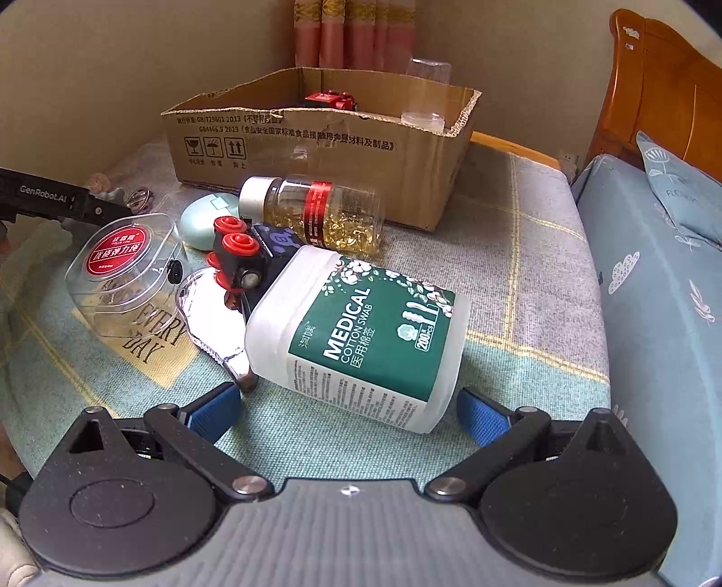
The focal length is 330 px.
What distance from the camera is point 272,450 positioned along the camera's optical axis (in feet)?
0.446

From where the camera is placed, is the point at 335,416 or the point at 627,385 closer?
the point at 335,416

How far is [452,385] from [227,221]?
0.463 ft

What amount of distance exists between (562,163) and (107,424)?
1492 mm

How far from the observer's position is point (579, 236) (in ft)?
0.829

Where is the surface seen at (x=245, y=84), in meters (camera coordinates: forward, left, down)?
(0.310, 0.119, -0.259)

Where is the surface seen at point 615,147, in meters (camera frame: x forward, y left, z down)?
(0.780, -0.916, -0.558)

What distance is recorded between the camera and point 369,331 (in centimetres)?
12.7

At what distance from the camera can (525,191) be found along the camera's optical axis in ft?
0.976

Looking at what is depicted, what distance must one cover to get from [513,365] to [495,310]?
0.039m

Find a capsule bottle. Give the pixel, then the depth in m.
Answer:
(316, 211), 0.193 m

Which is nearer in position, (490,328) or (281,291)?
(281,291)

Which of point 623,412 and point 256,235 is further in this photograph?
point 623,412

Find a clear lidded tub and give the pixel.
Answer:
(126, 276)

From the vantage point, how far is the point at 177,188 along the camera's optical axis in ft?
0.924

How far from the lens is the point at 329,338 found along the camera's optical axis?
12.4cm

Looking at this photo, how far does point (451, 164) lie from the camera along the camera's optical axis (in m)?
0.204

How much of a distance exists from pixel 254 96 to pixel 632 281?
0.784 metres

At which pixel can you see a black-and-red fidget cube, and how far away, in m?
(239,257), 0.160 m

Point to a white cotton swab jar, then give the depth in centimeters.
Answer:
[361,338], 12.5 centimeters

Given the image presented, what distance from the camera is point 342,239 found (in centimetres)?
20.4
